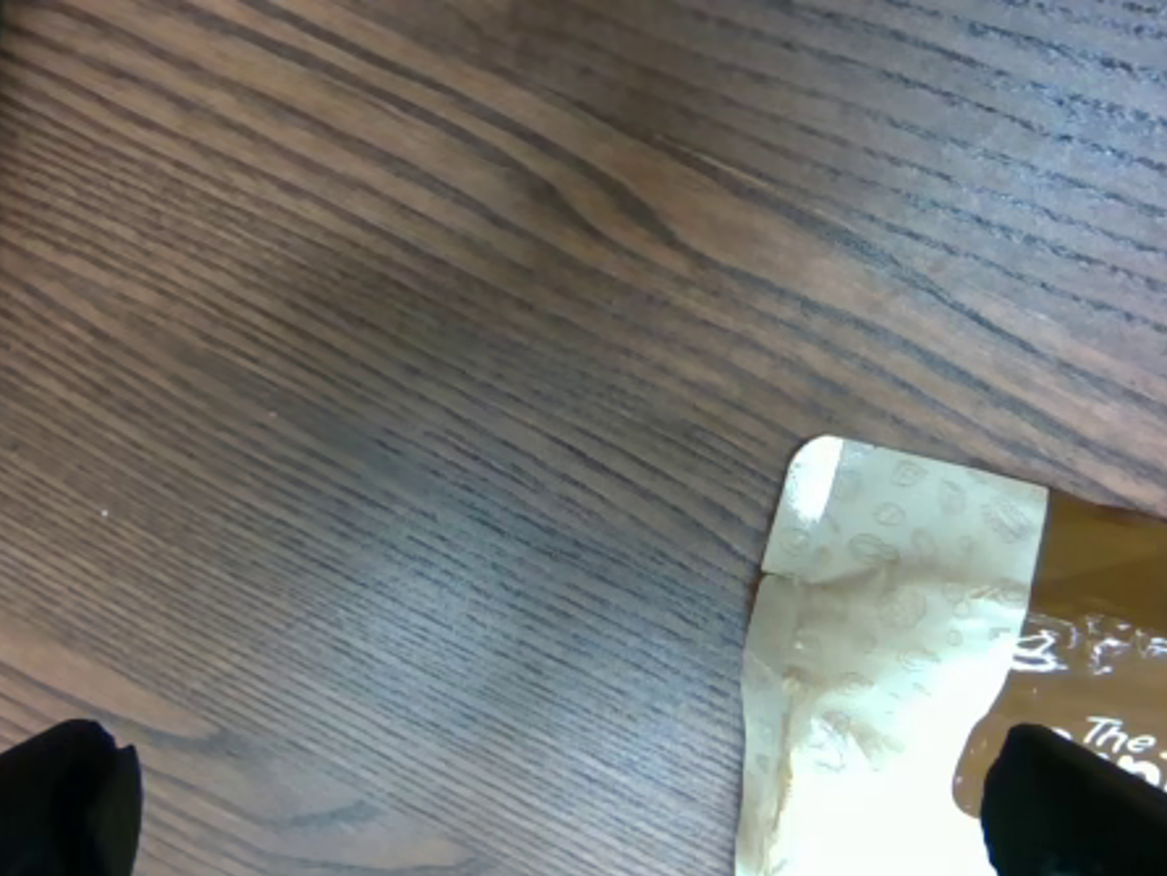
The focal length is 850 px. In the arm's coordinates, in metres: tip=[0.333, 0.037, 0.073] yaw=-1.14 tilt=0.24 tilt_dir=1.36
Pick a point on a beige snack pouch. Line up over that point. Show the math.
Beige snack pouch: pixel (979, 605)
Going straight down, the gripper lands at: (605, 516)
Error right in the picture ≈ 0.071 m
Error up in the picture ≈ -0.010 m
Picture right, in the arm's axes = (cos(yaw), sin(yaw)) = (cos(-1.14), sin(-1.14)) = (0.418, -0.909)
Picture up, in the arm's axes = (-sin(yaw), cos(yaw)) = (0.909, 0.418)
Move = error right × picture right + error up × picture up = 0.071 × (0.418, -0.909) + (-0.010) × (0.909, 0.418) = (0.021, -0.069) m
Goal = tip + move = (0.333, 0.037) + (0.021, -0.069) = (0.354, -0.032) m
Distance to move = √(0.021² + (-0.069)²) = 0.072 m
Lined up before the move (within 0.02 m)? 0.072 ≥ 0.02, so no
